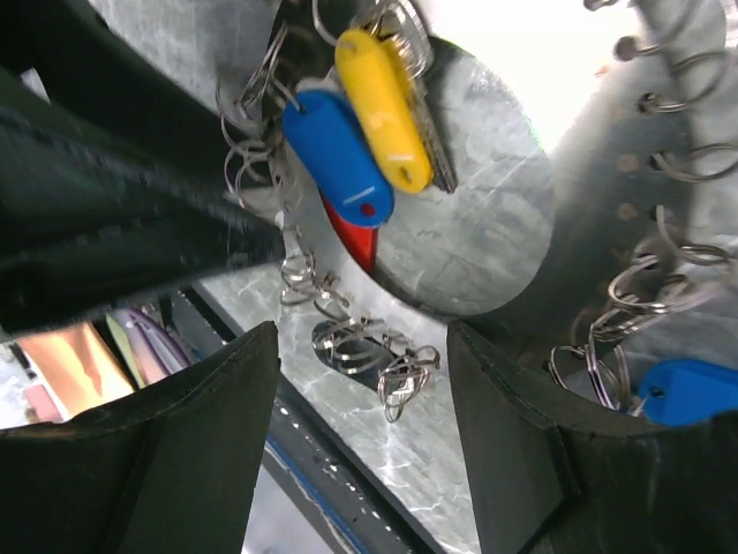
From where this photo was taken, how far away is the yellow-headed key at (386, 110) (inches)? Depth: 5 in.
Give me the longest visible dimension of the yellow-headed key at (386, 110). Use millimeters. Probably 47 mm.
